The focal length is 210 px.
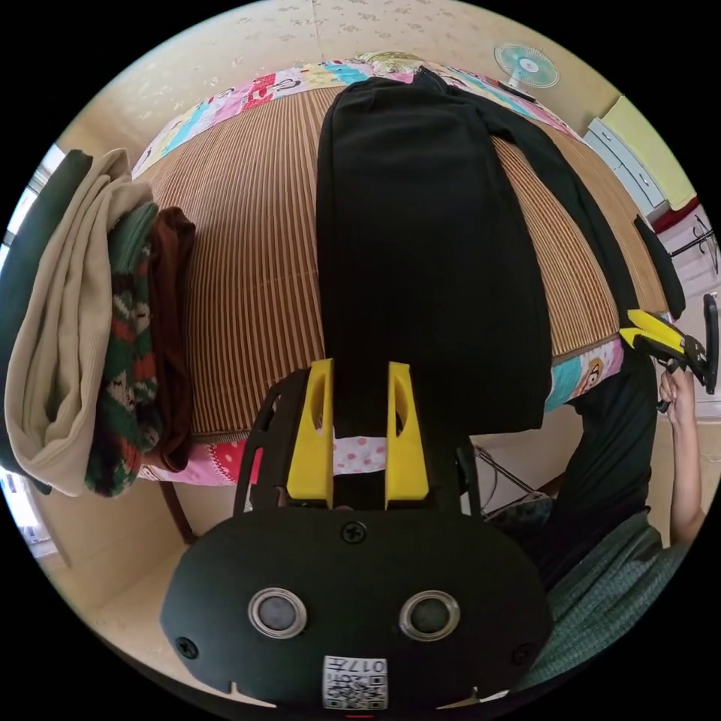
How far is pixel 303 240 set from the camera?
20.4 centimetres

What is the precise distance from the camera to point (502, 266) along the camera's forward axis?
0.653 feet

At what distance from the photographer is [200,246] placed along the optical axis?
20.7cm

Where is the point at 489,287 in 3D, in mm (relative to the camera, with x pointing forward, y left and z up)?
(197, -138, 87)

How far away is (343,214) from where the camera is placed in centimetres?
20.1

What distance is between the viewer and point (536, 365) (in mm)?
192

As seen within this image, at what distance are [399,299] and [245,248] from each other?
188 mm

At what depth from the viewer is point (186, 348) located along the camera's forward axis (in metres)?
0.20

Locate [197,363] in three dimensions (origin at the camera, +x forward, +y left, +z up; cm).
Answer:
(19.7, 18.9, 0.5)

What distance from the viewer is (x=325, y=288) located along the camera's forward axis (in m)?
0.19

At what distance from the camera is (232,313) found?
0.20m

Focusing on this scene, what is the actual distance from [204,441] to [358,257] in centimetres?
26.8

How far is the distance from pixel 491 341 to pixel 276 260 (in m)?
0.24

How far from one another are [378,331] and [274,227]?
18.0 cm

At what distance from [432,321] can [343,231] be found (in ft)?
0.44

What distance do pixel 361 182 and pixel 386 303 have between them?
17.4 centimetres

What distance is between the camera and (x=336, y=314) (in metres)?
0.19

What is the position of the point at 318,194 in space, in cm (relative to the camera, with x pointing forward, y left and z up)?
(20.0, 5.4, 20.7)
